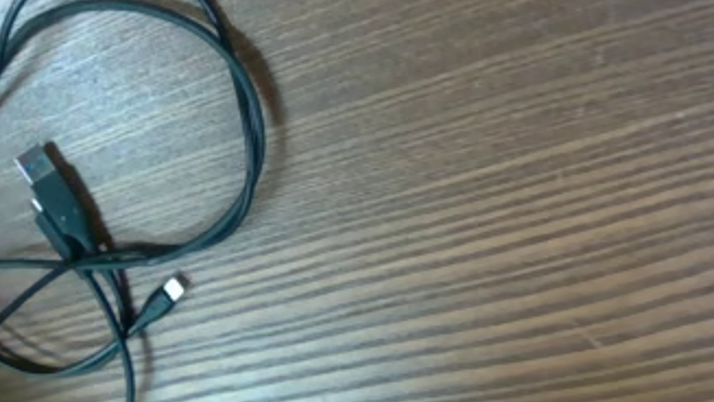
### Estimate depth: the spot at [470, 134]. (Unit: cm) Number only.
25.0

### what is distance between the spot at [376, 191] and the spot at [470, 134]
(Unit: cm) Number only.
3.9

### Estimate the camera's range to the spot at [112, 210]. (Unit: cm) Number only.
28.6

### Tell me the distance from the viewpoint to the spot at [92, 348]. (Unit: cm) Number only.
31.1

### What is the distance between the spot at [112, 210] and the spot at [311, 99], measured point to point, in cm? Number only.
9.9

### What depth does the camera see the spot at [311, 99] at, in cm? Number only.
25.7

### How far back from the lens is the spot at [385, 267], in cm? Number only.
27.1

